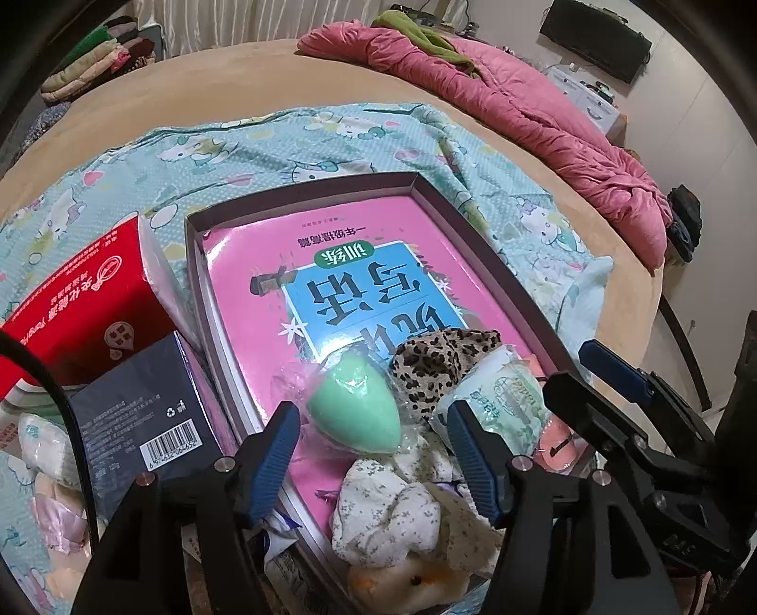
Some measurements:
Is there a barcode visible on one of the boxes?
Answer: Yes, there is.
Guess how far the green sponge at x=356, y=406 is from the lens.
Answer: 12.7 centimetres.
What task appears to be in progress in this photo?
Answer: A gripper appears to be picking up or placing small items in an open box on a bed.
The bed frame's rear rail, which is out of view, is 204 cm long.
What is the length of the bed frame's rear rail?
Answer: 204 cm
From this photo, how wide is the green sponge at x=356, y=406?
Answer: 4.7 centimetres.
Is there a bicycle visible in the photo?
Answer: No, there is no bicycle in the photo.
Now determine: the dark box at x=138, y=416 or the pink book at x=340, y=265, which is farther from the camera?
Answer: The pink book.
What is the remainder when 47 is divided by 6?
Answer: Five
